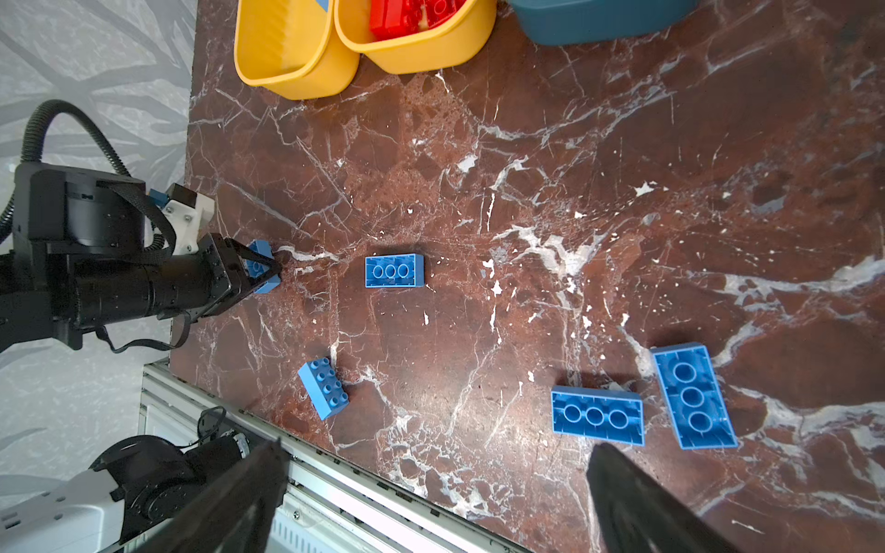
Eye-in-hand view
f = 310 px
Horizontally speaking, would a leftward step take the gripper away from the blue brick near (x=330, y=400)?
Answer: no
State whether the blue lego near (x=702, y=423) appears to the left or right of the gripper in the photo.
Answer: right
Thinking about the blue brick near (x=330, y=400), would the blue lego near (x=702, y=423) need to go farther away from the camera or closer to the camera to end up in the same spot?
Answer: farther
